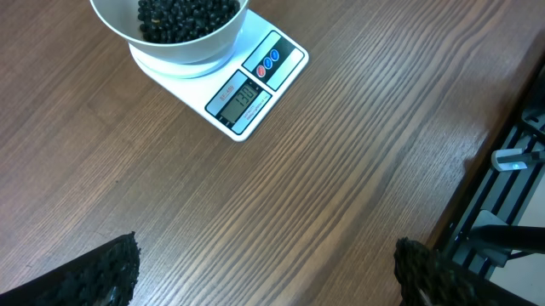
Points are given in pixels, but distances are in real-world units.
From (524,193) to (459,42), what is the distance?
0.218 metres

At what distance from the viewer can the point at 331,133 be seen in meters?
0.352

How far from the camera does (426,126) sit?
36.0 centimetres

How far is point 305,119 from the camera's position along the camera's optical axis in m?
0.355

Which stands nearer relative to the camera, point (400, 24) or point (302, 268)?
point (302, 268)

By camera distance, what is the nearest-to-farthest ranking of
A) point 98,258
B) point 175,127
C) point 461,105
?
point 98,258, point 175,127, point 461,105

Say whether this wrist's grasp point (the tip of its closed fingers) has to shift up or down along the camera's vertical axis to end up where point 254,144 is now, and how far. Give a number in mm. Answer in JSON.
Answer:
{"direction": "up", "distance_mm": 46}

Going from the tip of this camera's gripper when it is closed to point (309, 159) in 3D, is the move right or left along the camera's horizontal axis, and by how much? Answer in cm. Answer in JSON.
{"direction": "right", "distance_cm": 4.6}

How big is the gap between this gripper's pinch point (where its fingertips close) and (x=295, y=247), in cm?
23.9

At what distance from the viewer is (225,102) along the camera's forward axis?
1.096ft

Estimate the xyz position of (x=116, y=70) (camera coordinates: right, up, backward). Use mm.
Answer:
(-206, 109, -359)

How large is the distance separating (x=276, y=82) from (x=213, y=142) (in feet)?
0.358

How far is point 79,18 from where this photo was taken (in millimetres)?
375

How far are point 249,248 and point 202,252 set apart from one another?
0.054m

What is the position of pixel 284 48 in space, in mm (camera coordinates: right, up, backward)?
(15, 137, -355)

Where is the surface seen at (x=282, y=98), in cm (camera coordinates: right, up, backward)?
(1.2, 7.2, -35.9)

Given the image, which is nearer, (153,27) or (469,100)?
(153,27)

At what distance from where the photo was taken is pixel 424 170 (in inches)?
13.65

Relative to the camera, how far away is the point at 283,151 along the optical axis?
34.5cm

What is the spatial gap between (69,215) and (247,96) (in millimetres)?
251

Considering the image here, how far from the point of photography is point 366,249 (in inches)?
12.72

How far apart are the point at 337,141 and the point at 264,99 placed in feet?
0.349

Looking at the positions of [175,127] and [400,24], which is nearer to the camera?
[175,127]

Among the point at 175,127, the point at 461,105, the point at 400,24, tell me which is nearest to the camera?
the point at 175,127

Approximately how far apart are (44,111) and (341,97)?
0.378 m

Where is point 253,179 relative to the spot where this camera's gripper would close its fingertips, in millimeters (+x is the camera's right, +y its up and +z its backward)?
(-23, 2, -241)

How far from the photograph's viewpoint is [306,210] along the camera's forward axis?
1.083 feet
